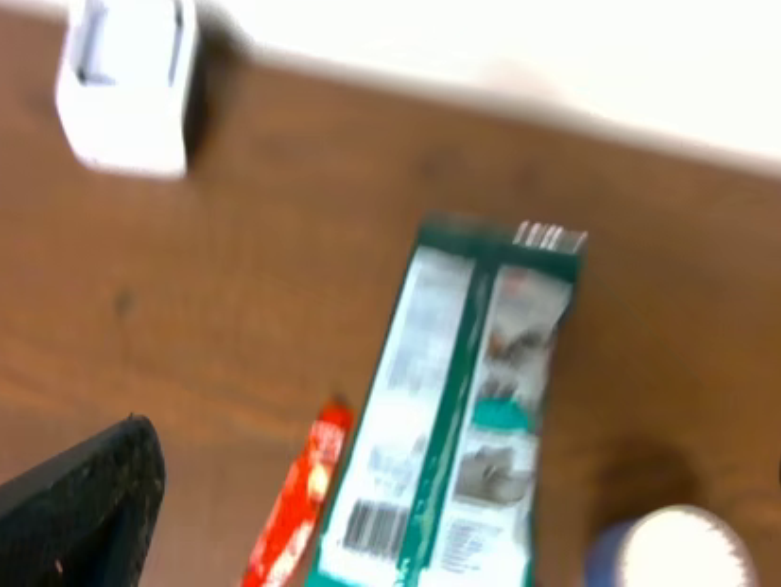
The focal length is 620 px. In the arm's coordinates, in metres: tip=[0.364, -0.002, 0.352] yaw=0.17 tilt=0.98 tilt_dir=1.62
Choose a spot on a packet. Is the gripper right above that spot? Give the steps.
Packet: pixel (432, 514)
Where the gripper would land: (366, 579)
Offset right in the image ~ 0.037 m
Offset up in the image ~ 0.036 m
Image right, in the arm's axes = (cos(yaw), sin(yaw)) = (cos(0.17), sin(0.17)) = (0.986, 0.169)
Image up, in the arm's axes = (-sin(yaw), cos(yaw)) = (-0.169, 0.986)
Move = offset right * image right + offset up * image up = 0.037 * (0.986, 0.169) + 0.036 * (-0.169, 0.986) = (0.030, 0.042) m
Target = tip + move = (0.364, -0.002) + (0.030, 0.042) = (0.394, 0.040) m
Length of the move = sqrt(0.030**2 + 0.042**2) = 0.052 m
Lined up (within 0.02 m)? 0.052 >= 0.02, so no
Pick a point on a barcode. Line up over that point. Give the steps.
Barcode: pixel (373, 538)
Where the gripper would land: (366, 579)
Offset right in the image ~ 0.001 m
Offset up in the image ~ 0.021 m
Image right, in the arm's axes = (cos(yaw), sin(yaw)) = (cos(0.17), sin(0.17)) = (0.986, 0.169)
Image up, in the arm's axes = (-sin(yaw), cos(yaw)) = (-0.169, 0.986)
Move = offset right * image right + offset up * image up = 0.001 * (0.986, 0.169) + 0.021 * (-0.169, 0.986) = (-0.003, 0.021) m
Target = tip + move = (0.364, -0.002) + (-0.003, 0.021) = (0.361, 0.019) m
Length of the move = sqrt((-0.003)**2 + 0.021**2) = 0.021 m
Lined up before the move (within 0.02 m)? 0.021 >= 0.02, so no
